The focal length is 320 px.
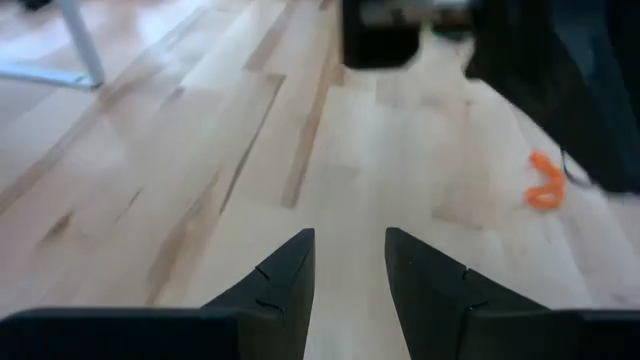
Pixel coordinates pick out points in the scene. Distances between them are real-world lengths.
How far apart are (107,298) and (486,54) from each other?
8.22 inches

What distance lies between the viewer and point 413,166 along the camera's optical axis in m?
0.244

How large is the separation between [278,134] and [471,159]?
0.505ft

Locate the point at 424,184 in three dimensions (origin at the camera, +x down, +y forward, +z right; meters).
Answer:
(0.001, 0.233, 0.073)

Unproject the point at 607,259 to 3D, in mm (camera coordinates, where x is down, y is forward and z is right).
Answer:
(48, 203, 180)

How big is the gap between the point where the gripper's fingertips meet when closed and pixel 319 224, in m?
0.092

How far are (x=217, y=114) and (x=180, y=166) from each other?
0.206ft

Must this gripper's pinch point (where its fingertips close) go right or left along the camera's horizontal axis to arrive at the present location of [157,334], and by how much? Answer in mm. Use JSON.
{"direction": "left", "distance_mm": 28}

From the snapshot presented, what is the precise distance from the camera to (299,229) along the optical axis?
7.76 inches

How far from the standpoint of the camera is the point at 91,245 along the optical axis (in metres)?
0.177

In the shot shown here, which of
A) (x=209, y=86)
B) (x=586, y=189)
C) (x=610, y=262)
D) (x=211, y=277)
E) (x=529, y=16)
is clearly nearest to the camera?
(x=529, y=16)

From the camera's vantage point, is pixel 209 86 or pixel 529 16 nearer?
pixel 529 16

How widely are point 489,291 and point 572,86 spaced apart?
3.47 inches

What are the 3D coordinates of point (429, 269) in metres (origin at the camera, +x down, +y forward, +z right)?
(0.020, 0.075, 0.025)

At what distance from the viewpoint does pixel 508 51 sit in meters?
0.127

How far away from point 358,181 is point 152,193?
13.6 cm

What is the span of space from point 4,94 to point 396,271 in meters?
0.334

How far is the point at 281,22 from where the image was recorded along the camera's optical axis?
0.400 metres

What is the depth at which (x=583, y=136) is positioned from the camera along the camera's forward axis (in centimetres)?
11.1

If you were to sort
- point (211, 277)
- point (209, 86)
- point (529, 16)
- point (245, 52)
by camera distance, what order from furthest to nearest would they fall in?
point (245, 52), point (209, 86), point (211, 277), point (529, 16)

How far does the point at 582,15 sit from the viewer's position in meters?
0.109

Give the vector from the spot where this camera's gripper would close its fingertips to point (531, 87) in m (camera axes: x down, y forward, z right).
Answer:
(-0.057, 0.017, 0.072)

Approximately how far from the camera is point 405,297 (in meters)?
0.088

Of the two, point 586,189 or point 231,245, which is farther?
point 586,189

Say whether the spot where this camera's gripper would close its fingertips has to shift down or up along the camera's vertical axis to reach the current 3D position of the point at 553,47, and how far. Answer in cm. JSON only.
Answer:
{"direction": "up", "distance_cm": 6.6}

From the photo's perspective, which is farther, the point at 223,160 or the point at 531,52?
the point at 223,160

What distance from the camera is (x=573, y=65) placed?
108 mm
